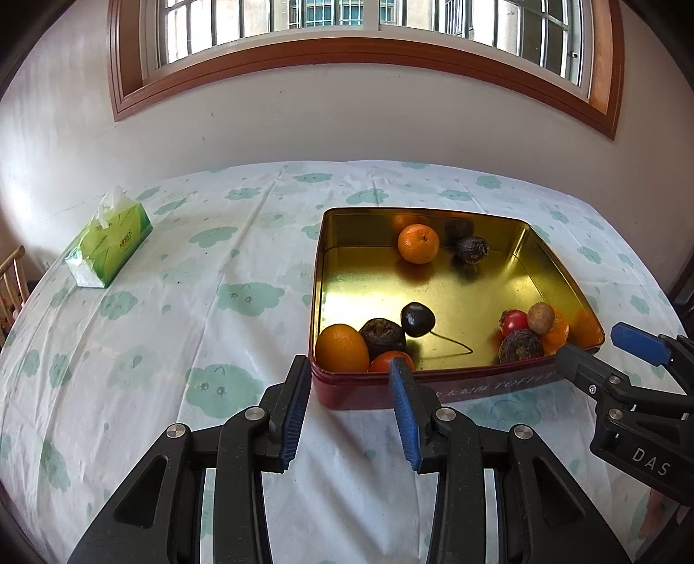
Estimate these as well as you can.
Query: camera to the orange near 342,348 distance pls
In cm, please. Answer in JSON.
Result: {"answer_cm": 16.6}
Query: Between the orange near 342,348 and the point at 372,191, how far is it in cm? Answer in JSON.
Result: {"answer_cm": 30.0}
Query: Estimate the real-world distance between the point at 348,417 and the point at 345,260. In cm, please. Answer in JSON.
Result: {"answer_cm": 15.9}
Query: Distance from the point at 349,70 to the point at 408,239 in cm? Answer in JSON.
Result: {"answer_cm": 48.9}
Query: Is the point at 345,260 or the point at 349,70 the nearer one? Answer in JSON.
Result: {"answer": "point at 345,260"}
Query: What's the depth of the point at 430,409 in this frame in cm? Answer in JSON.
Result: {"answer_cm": 8.1}
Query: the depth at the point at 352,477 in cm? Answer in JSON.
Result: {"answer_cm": 13.4}
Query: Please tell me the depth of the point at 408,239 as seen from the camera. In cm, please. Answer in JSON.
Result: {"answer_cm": 25.0}
